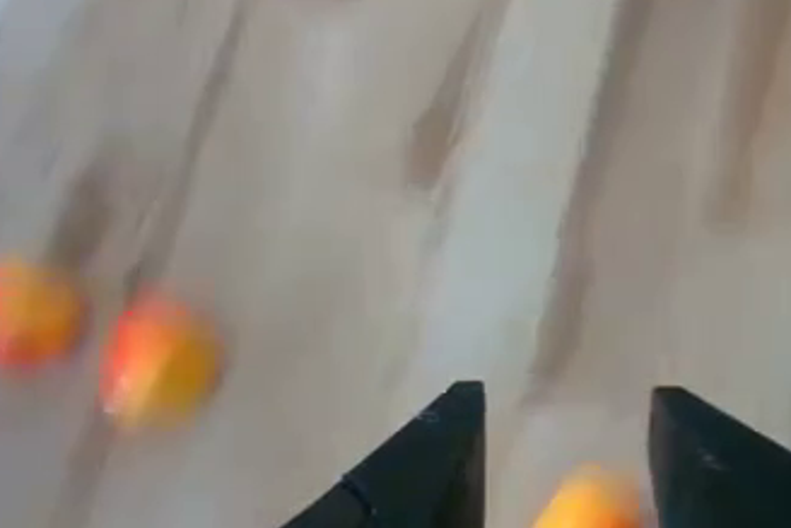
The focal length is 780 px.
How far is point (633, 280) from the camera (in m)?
0.257
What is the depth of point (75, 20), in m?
0.273
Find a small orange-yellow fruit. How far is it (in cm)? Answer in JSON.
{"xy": [15, 331], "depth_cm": 22.4}
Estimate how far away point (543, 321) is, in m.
0.254
